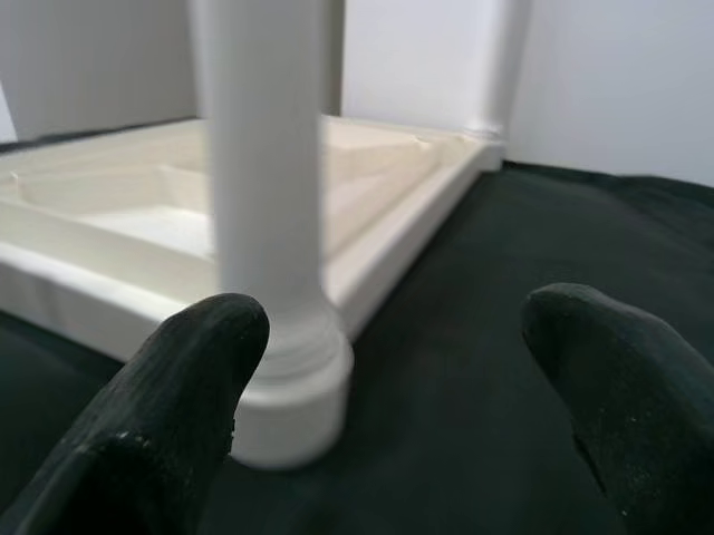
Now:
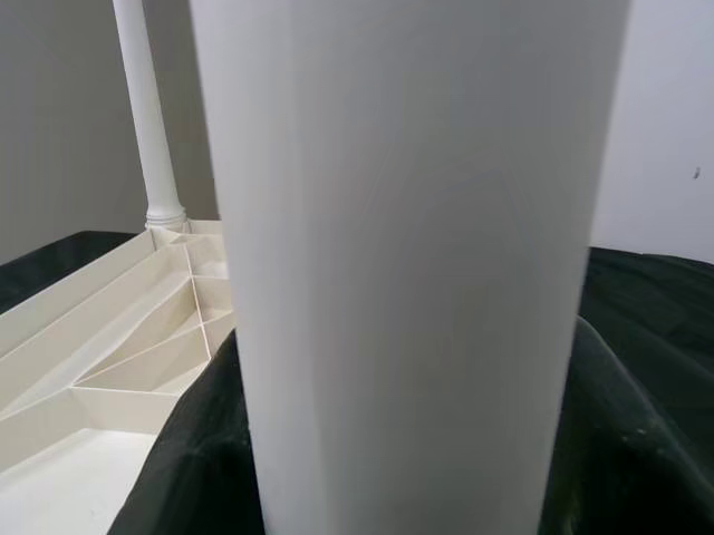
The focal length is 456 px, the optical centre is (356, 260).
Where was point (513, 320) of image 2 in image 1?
out of view
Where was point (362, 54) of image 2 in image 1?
out of view
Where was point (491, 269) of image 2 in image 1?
out of view
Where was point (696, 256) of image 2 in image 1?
out of view
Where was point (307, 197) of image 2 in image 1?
out of view
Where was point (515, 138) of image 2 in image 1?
out of view
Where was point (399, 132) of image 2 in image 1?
out of view
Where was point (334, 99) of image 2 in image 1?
out of view
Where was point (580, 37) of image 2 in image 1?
out of view
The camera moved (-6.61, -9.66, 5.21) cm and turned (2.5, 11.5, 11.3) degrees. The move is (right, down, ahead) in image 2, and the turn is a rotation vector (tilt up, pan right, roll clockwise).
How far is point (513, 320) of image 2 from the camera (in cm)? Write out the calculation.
In image 1: out of view, so can't triangulate
Depth by eye ≈ 5.9 cm
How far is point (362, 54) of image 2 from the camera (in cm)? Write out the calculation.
In image 1: out of view, so can't triangulate
Depth by eye ≈ 4.6 cm
